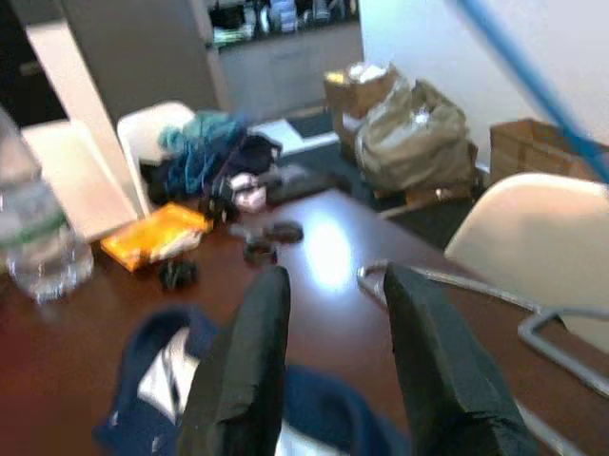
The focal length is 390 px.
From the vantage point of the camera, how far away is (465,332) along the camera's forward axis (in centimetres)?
7.4

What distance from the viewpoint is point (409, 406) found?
0.08 m

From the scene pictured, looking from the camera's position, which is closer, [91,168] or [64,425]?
[64,425]

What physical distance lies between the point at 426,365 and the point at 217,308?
32.4 cm

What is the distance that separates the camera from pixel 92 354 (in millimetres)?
350

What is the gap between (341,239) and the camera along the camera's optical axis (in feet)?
1.45

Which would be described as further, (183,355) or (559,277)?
(559,277)

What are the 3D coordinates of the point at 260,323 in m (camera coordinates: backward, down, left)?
(-0.076, 0.019, 0.009)

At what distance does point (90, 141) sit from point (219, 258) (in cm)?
81.2

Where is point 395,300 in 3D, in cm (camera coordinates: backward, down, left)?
(-9.5, 1.8, -2.1)

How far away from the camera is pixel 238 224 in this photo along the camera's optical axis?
1.695ft

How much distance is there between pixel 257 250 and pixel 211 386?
15.25 inches

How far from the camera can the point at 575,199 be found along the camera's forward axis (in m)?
0.39

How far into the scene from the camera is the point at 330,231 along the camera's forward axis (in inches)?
18.14

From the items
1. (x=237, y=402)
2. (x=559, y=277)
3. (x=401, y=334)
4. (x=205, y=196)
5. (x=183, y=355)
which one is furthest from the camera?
(x=205, y=196)

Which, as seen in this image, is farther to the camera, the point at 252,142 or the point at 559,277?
the point at 252,142

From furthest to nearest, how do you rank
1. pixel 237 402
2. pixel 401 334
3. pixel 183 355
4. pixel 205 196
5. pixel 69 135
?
pixel 69 135, pixel 205 196, pixel 183 355, pixel 401 334, pixel 237 402

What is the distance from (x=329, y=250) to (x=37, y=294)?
33.5 centimetres

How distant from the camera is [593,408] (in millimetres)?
229

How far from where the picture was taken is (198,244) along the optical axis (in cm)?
48.9

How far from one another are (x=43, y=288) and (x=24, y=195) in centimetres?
11.0

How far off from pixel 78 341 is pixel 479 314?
1.181ft

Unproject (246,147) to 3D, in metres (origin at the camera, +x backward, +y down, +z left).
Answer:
(-1.101, -0.226, 0.173)
